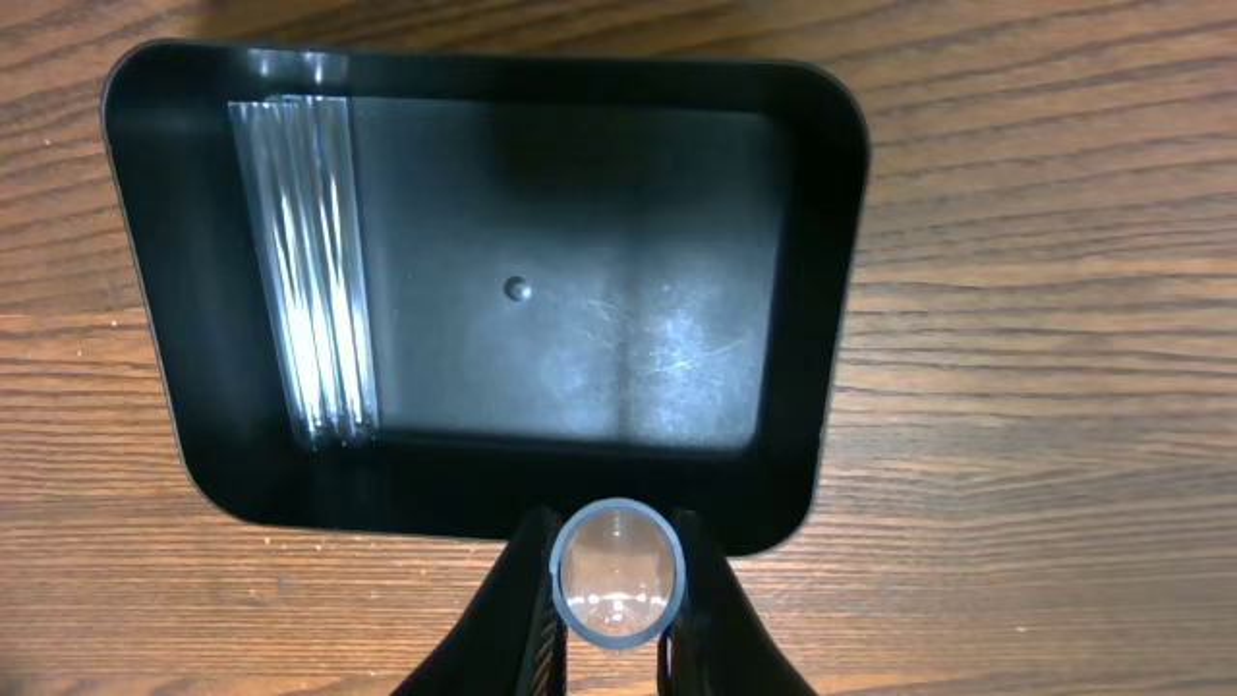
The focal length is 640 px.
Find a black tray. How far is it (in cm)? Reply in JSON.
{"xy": [638, 182], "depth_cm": 19.3}
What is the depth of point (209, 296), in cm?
18.1
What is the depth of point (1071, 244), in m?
0.191
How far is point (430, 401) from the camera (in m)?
0.217
